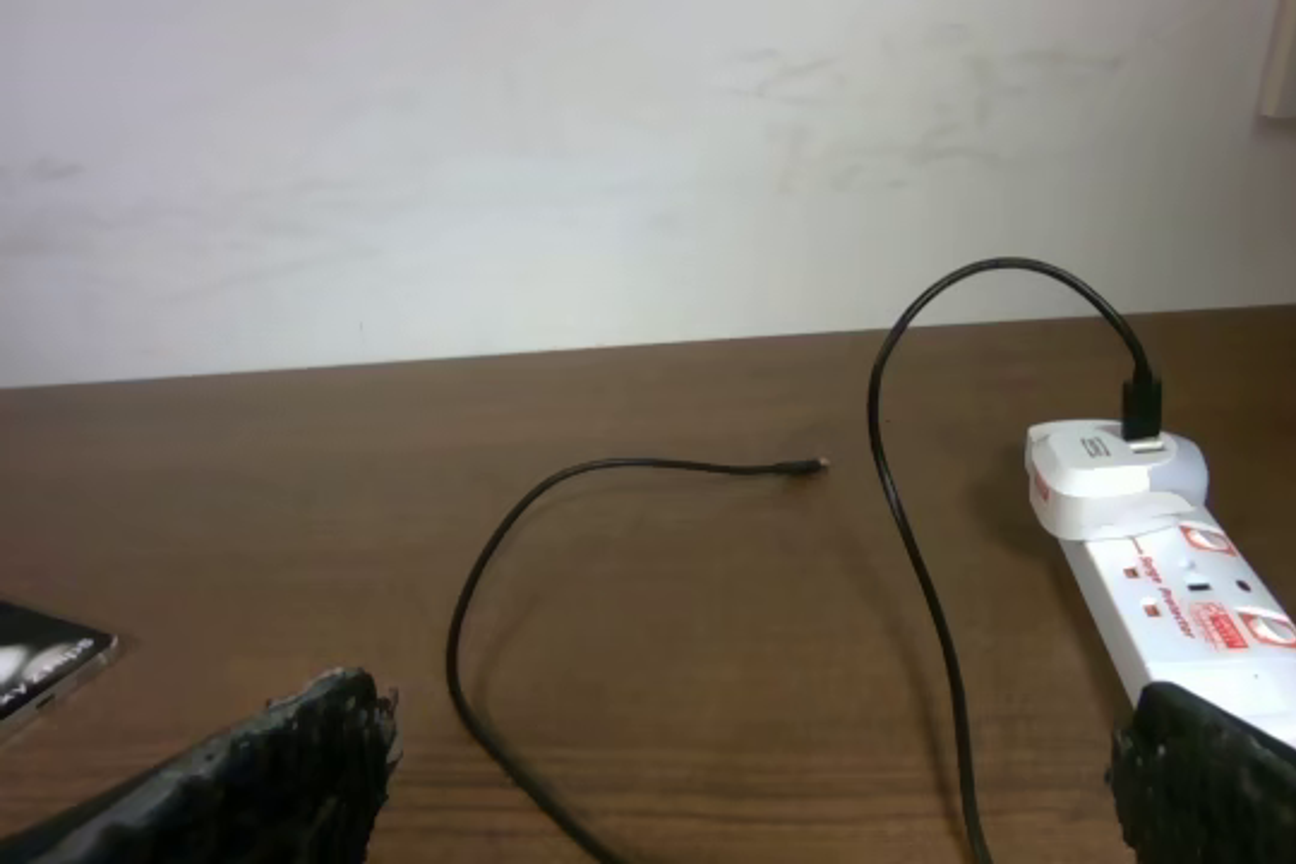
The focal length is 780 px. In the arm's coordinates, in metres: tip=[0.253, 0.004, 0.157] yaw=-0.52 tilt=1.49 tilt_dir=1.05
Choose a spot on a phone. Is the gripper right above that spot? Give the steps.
Phone: at (56, 651)
Spot straight below the gripper: below the image
Gap right in the image ≈ -0.347 m
Gap up in the image ≈ 0.197 m
Image right, in the arm's axes = (cos(yaw), sin(yaw)) = (cos(-0.52), sin(-0.52)) = (0.868, -0.497)
Image up, in the arm's axes = (-sin(yaw), cos(yaw)) = (0.497, 0.868)
Move = gap right * image right + gap up * image up = -0.347 * (0.868, -0.497) + 0.197 * (0.497, 0.868) = (-0.203, 0.343) m
Target = tip + move = (0.253, 0.004) + (-0.203, 0.343) = (0.050, 0.347) m
Length of the move = sqrt((-0.203)^2 + 0.343^2) = 0.399 m
Lined up (within 0.02 m)? 0.399 >= 0.02, so no
